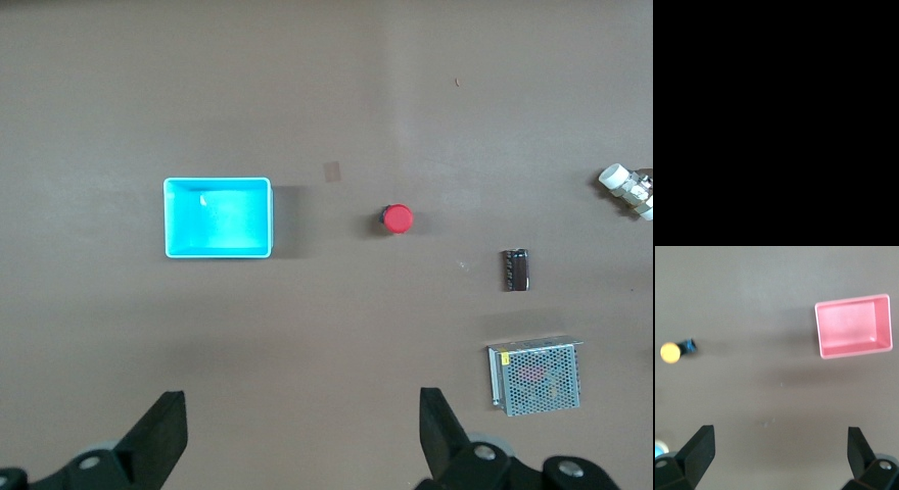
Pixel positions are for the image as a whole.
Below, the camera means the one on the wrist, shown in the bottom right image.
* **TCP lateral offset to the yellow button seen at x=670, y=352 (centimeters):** 24 to the left
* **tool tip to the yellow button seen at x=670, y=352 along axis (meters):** 0.30
